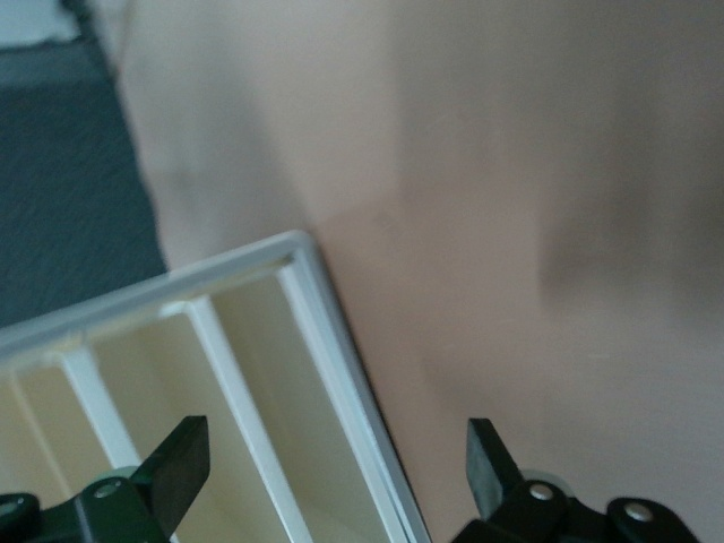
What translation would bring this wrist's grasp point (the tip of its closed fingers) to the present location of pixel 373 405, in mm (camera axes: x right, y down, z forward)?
(16, 31, 153)

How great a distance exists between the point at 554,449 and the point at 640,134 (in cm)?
14.4

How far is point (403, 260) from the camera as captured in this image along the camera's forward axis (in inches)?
9.68

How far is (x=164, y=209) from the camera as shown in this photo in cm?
59.4

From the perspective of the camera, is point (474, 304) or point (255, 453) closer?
point (474, 304)

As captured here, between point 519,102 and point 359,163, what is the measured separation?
104 mm

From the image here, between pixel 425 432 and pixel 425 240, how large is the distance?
134 mm

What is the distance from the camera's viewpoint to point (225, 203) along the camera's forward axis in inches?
16.46

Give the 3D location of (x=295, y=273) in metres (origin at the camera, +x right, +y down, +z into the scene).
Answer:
(-0.047, -0.002, 0.298)

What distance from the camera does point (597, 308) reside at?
166 mm

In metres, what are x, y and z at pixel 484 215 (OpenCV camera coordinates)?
(0.052, -0.027, 0.193)

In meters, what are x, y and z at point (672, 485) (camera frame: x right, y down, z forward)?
(0.117, 0.080, 0.166)

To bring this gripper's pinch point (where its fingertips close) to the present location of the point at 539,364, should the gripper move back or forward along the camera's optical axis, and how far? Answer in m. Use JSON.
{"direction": "forward", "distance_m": 0.032}

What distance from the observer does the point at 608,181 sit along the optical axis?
0.15m

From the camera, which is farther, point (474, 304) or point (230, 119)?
point (230, 119)

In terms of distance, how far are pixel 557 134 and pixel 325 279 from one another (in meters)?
0.19

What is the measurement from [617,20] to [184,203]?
18.91 inches

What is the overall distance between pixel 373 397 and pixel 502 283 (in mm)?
161

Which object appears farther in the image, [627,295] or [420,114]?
[420,114]

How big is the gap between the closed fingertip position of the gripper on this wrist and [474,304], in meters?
0.10

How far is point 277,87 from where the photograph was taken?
0.28 meters

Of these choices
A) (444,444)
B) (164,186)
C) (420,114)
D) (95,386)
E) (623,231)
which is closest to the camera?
(623,231)

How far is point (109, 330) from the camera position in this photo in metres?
0.23

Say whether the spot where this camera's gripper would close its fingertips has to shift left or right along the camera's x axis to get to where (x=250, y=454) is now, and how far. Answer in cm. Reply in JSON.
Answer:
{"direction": "left", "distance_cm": 5.9}

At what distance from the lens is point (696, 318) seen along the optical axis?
0.14 metres

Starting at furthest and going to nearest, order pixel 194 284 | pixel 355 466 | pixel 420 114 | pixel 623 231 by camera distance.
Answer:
1. pixel 355 466
2. pixel 194 284
3. pixel 420 114
4. pixel 623 231

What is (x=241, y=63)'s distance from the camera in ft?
1.02
